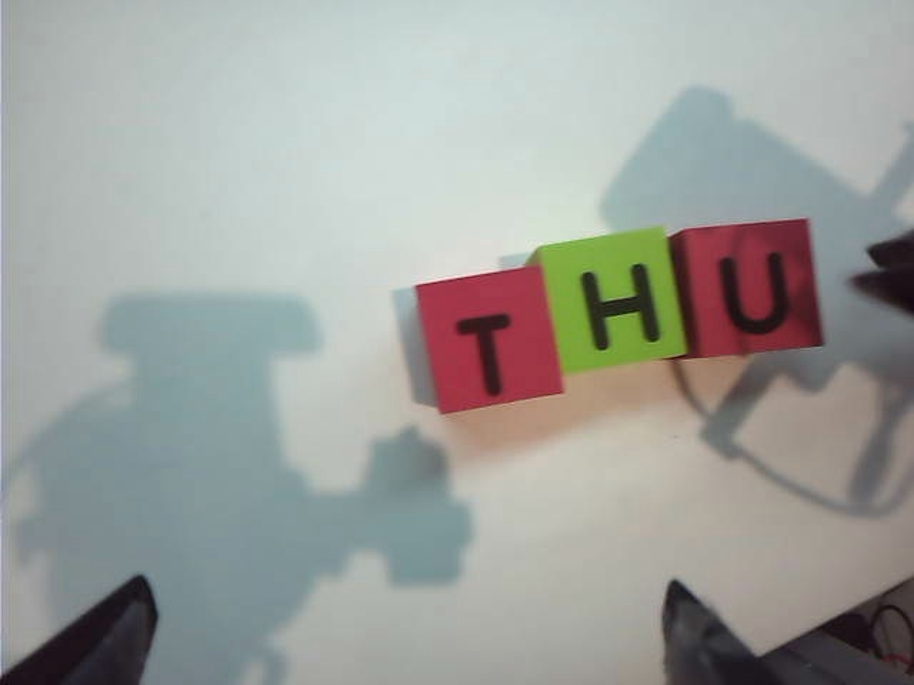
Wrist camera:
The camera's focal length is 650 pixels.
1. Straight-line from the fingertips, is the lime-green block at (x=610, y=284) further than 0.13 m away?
Yes
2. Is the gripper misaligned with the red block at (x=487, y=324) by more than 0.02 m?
Yes
